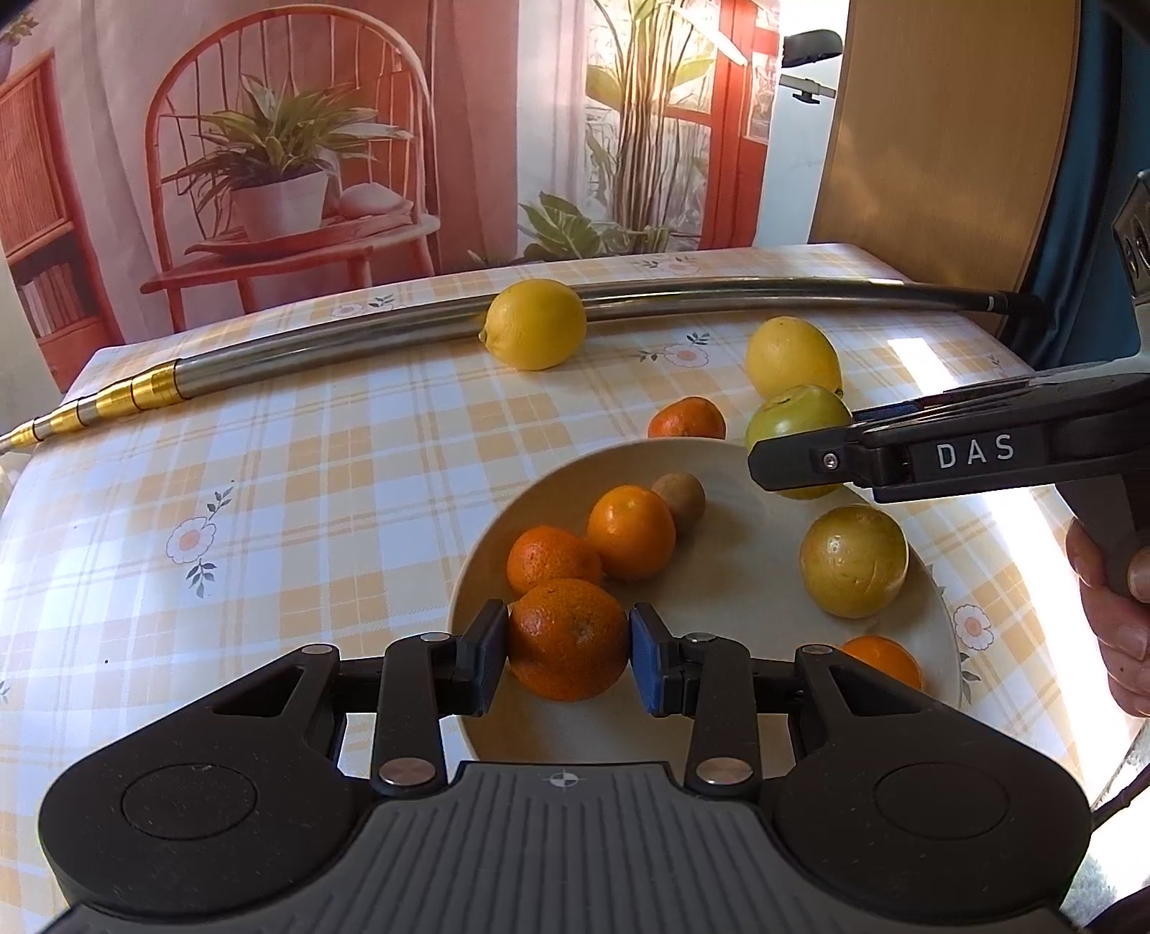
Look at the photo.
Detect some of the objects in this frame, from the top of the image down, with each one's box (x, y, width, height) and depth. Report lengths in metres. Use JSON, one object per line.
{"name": "potted green plant", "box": [162, 75, 248, 167], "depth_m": 0.538}
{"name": "long metal pole", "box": [0, 276, 1045, 177], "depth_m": 0.317}
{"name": "yellow fruit", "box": [479, 279, 107, 92], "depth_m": 0.301}
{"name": "yellow fruit", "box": [745, 316, 97, 83], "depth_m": 0.280}
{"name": "round white plate", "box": [449, 438, 511, 339], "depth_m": 0.219}
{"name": "yellow fruit", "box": [799, 505, 109, 114], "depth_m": 0.181}

